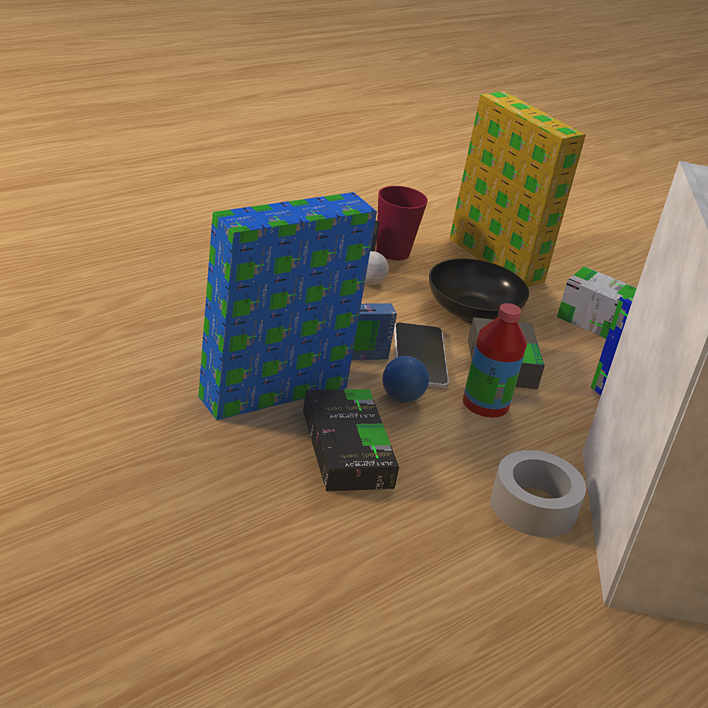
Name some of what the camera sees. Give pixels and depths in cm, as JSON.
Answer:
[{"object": "box", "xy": [282, 301], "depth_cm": 140.4}]

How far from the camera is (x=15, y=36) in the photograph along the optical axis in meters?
2.558

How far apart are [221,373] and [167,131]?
0.968 meters

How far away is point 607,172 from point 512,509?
4.079ft

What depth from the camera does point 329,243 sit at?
1392 mm

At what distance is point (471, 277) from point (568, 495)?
1.921 ft

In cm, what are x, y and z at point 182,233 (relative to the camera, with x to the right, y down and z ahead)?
(-29.8, -20.8, 187.5)

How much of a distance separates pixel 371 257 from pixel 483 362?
35.7 cm

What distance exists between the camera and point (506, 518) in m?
1.364

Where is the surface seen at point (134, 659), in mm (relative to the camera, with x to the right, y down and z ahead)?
(-226, 314, 1112)

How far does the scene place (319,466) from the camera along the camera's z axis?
140.4 cm

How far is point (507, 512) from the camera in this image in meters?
1.360

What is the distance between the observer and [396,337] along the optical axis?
1681 mm

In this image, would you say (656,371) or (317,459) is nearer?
(656,371)

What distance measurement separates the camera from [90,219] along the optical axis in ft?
6.143

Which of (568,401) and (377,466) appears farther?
(568,401)

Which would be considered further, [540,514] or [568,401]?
[568,401]

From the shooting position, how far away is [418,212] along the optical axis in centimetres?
185.2
